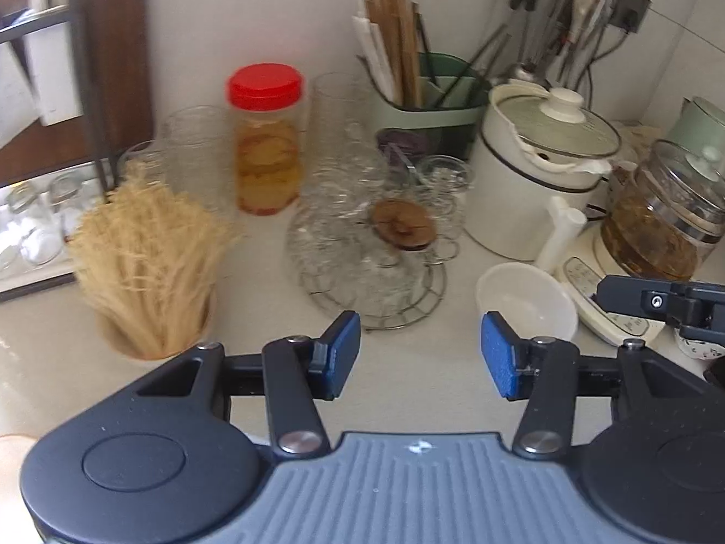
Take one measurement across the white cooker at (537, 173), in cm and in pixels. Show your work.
True span ≈ 15.6 cm
Edge pixels: (472, 152), (592, 191)
Span in the image = √((592 − 472)² + (191 − 152)²) = 126 px
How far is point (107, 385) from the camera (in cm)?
27.6
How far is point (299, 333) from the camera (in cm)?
38.5
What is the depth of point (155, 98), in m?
0.398
